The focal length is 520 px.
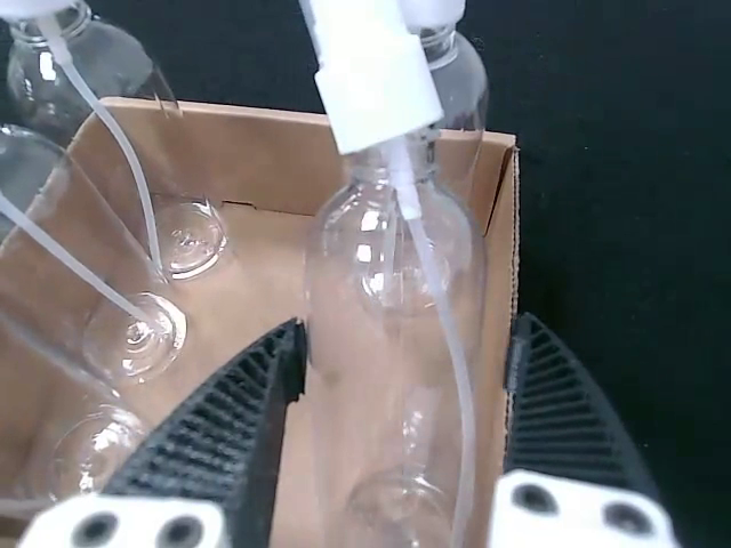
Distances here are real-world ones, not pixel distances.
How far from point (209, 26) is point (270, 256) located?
169mm

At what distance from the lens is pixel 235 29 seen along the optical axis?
0.30 meters

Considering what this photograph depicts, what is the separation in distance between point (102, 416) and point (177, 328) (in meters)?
0.04

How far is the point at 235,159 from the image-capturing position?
20.4 centimetres

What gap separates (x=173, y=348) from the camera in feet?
0.64

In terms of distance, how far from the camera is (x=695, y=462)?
16.3 centimetres

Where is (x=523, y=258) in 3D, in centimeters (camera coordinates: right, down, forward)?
(6.6, -0.4, 20.8)

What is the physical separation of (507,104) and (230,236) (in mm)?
148

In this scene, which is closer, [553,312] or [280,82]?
[553,312]

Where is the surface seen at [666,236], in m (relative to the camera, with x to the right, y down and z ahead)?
(0.123, -0.013, 0.208)

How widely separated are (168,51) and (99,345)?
6.96 inches

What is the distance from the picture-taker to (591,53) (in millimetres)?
271

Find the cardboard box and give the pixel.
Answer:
(230, 150)

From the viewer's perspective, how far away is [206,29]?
0.30m

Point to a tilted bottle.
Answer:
[377,244]

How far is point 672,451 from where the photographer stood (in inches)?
6.52

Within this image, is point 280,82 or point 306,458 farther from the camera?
point 280,82

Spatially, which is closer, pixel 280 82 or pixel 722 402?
pixel 722 402

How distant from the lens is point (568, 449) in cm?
8.7
